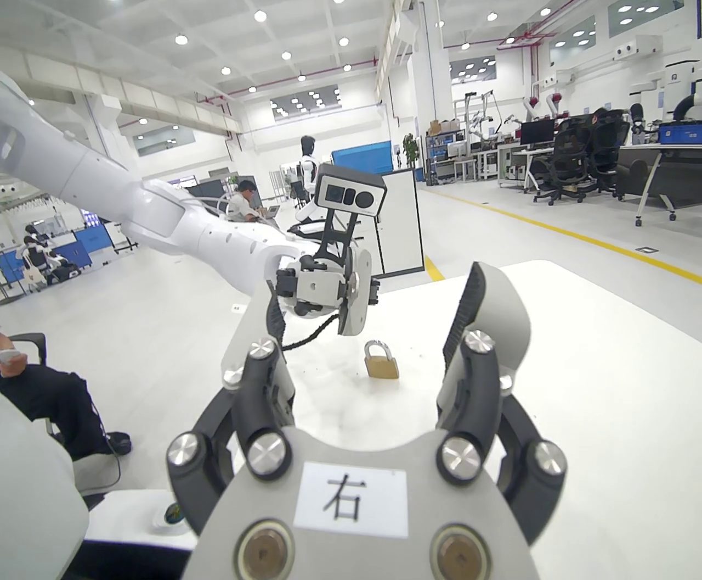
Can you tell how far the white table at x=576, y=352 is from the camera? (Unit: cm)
32.5 cm
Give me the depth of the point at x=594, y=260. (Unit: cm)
186.9 cm
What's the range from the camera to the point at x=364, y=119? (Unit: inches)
241.6 in
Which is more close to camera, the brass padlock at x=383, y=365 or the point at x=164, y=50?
the brass padlock at x=383, y=365
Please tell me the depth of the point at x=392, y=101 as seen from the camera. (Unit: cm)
595.5 cm
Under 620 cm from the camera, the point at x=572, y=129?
yes
